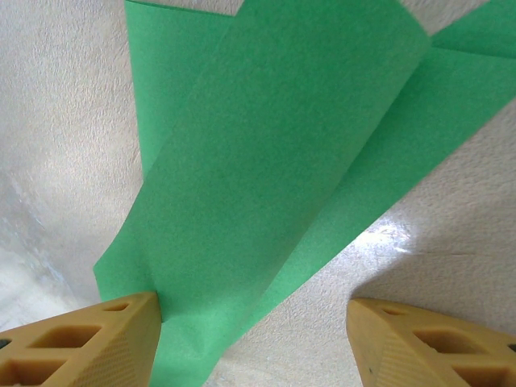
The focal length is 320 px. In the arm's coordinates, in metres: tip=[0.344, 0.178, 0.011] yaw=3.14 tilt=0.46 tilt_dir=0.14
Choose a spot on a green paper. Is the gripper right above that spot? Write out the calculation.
Green paper: at (276, 148)
Where the gripper would land: (261, 301)
Offset right in the picture ≈ 0.005 m
Offset up in the picture ≈ 0.051 m
Picture right, in the arm's axes = (cos(yaw), sin(yaw)) = (cos(3.14), sin(3.14)) = (-1.000, 0.002)
Picture up, in the arm's axes = (-sin(yaw), cos(yaw)) = (-0.002, -1.000)
Move = offset right · picture right + offset up · picture up = 0.005 · (-1.000, 0.002) + 0.051 · (-0.002, -1.000) = (-0.005, -0.051) m
Goal = tip + move = (0.344, 0.178) + (-0.005, -0.051) = (0.339, 0.127) m
Distance to move = √((-0.005)² + (-0.051)²) = 0.051 m
Lined up (within 0.02 m)? 0.051 ≥ 0.02, so no
